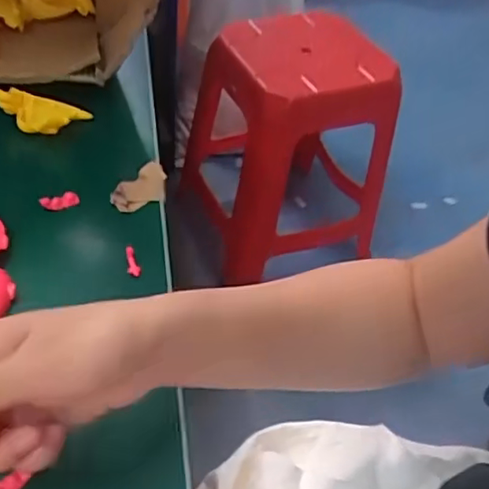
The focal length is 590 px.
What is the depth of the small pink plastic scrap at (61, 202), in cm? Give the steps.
Edge pixels: (40, 205), (79, 196)
Physical size ≈ 2.9 cm
Apparent size = √((79 − 40)² + (205 − 196)²) = 40 px
Distance = focal length × physical size ÷ apparent size = 590 × 2.9 ÷ 40 = 42.8 cm
